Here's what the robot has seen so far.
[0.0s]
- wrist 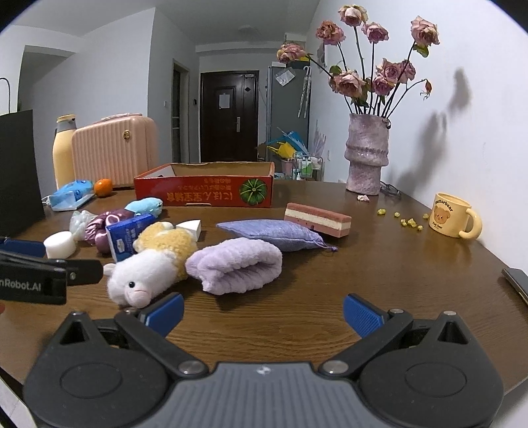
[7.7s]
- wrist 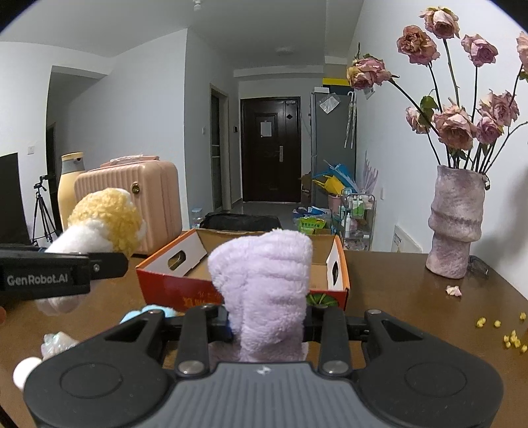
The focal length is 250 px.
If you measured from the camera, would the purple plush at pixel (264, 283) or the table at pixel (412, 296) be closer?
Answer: The purple plush
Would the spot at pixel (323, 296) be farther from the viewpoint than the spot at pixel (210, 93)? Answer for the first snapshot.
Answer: No
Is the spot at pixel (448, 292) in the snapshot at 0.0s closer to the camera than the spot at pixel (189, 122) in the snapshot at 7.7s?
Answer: Yes
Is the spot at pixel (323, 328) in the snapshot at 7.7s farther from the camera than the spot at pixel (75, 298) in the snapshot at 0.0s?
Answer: No
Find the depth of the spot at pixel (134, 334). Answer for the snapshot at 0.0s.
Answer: 6.7 cm
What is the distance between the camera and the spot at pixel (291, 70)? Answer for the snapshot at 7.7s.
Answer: 374.2 cm
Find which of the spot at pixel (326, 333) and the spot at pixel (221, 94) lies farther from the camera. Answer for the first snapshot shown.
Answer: The spot at pixel (221, 94)
